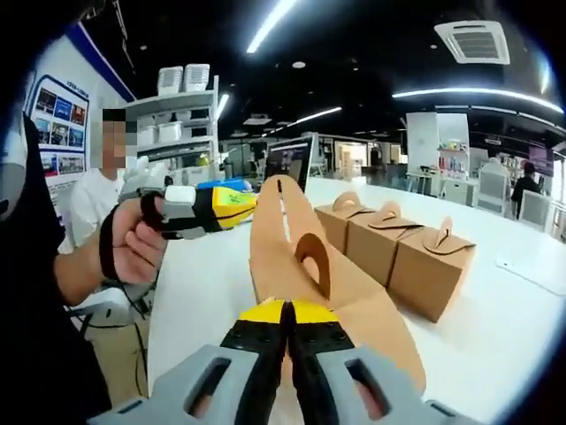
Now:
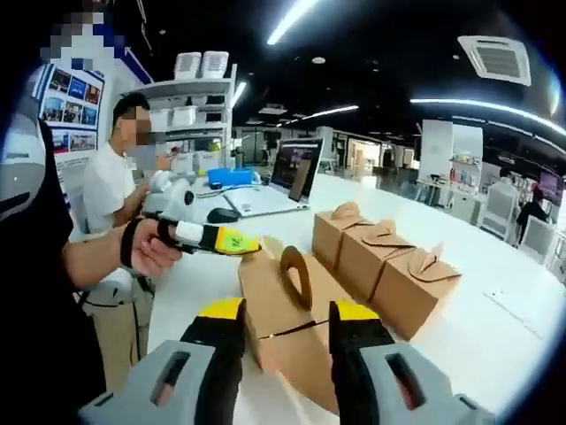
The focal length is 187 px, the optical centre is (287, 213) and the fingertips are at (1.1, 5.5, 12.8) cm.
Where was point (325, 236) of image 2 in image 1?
[330, 229]
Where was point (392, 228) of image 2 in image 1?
[396, 211]
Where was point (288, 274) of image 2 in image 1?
[304, 265]
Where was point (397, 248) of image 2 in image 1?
[406, 228]
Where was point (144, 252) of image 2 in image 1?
[130, 248]
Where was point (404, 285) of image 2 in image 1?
[422, 261]
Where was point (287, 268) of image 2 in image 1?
[302, 259]
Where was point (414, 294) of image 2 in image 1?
[434, 268]
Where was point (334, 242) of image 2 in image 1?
[340, 232]
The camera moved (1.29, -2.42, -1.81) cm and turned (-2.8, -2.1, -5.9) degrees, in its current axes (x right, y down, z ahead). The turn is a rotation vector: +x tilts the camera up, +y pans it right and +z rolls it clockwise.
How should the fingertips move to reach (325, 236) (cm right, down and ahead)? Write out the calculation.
Match in image 1: (330, 229)
Lens distortion: too large to triangulate
Depth ≈ 35.5 cm
Right of the camera ≈ 7.5 cm
Down from the camera ≈ 4.5 cm
Offset = (right, down, depth) - fingertips = (7.5, 4.5, 35.5) - (1.1, 5.5, 12.8) = (6.4, -1.0, 22.7) cm
If I closed now, would that point be between the fingertips? no
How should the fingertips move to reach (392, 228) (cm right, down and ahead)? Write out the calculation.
Match in image 1: (396, 211)
Lens distortion: too large to triangulate
Depth ≈ 28.2 cm
Right of the camera ≈ 17.9 cm
Down from the camera ≈ 2.6 cm
Offset = (right, down, depth) - fingertips = (17.9, 2.6, 28.2) - (1.1, 5.5, 12.8) = (16.8, -2.9, 15.4) cm
If I closed now, would that point be between the fingertips? no
